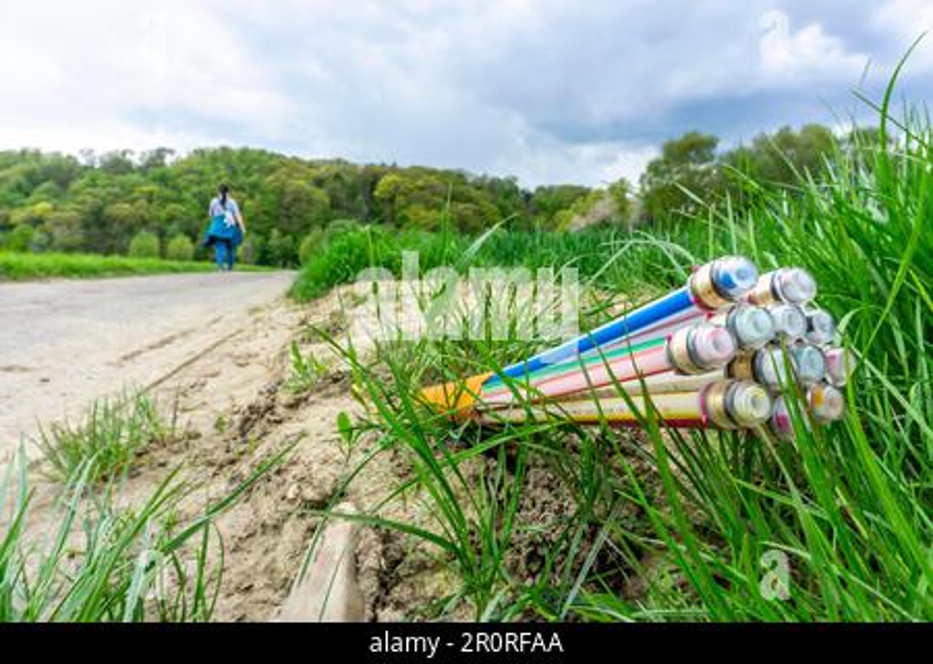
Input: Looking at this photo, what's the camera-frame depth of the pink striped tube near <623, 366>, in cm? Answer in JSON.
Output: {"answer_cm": 60.4}
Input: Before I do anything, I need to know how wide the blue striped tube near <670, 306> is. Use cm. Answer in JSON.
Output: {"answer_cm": 1.2}
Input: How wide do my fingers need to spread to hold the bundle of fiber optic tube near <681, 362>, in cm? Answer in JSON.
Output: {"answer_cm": 8.4}
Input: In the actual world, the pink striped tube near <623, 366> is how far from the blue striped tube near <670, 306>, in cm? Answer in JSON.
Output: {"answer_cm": 5.4}
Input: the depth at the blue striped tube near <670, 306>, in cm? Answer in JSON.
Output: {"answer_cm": 57.8}
